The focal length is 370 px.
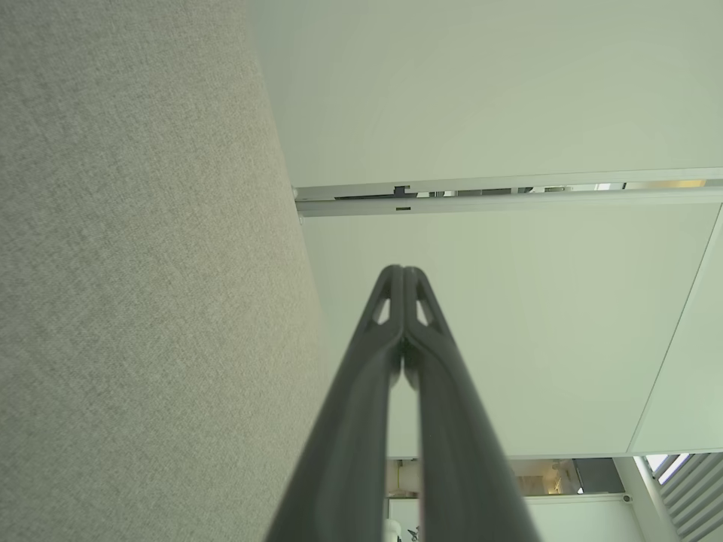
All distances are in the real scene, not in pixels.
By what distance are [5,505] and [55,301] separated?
82 mm

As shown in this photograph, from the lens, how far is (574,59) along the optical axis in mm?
637

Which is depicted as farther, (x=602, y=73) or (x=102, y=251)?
(x=602, y=73)

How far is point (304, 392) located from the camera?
466mm

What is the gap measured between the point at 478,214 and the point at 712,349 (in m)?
0.805

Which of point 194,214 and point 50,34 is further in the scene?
point 194,214

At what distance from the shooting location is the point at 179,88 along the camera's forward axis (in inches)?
9.31

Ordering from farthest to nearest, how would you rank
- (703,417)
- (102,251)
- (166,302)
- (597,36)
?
1. (703,417)
2. (597,36)
3. (166,302)
4. (102,251)

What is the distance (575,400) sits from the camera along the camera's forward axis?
1.092 meters

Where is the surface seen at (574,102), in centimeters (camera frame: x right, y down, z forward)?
(42.3, -33.8, 67.7)

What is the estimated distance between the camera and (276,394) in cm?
37.7

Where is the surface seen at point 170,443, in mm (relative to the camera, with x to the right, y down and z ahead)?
(-116, 105, 231)

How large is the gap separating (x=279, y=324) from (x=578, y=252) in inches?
30.39

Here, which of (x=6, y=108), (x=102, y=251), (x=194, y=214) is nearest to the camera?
(x=6, y=108)

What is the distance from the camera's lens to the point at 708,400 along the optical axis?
1.030 m

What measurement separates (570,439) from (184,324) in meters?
1.371

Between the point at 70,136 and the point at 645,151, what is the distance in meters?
0.931

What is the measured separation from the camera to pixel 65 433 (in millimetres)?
169

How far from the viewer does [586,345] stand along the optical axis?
984mm

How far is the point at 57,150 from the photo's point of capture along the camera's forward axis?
0.526 feet

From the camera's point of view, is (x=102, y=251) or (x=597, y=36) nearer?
(x=102, y=251)

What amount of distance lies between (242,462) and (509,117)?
73.7 centimetres

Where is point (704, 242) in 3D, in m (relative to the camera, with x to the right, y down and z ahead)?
(0.820, -0.068, 0.789)
